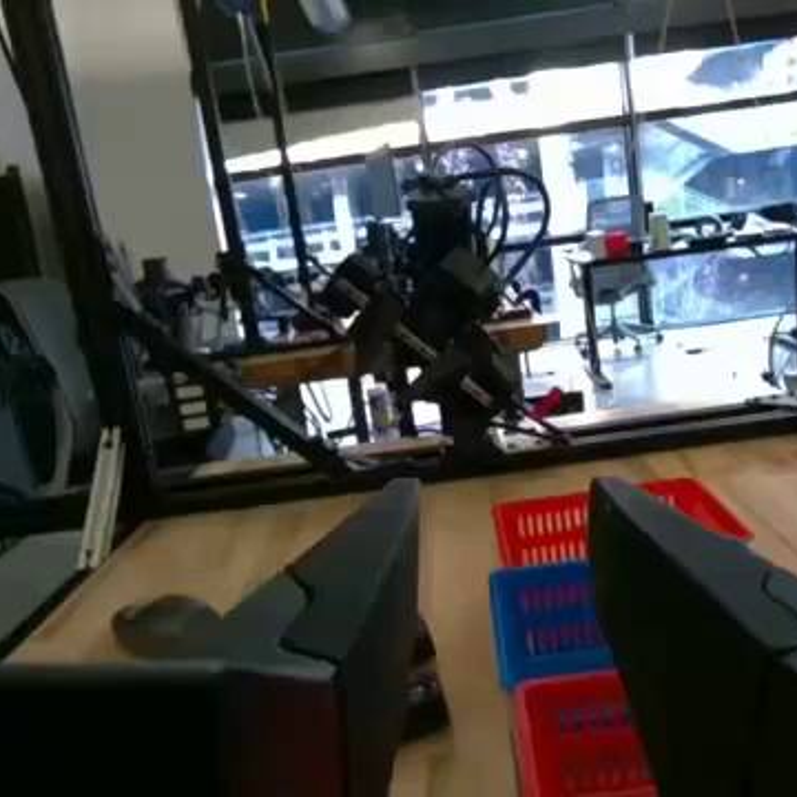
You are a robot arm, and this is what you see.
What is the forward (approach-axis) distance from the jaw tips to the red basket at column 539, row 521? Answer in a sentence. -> The red basket at column 539, row 521 lies ahead of the gripper tips, along the gripper axis, by 37.8 cm.
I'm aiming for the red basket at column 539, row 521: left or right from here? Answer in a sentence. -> To line up with the red basket at column 539, row 521, the gripper must shift right.
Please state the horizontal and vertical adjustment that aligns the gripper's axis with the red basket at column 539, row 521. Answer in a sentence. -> Move the gripper 5.6 cm to the right and 22.2 cm down.
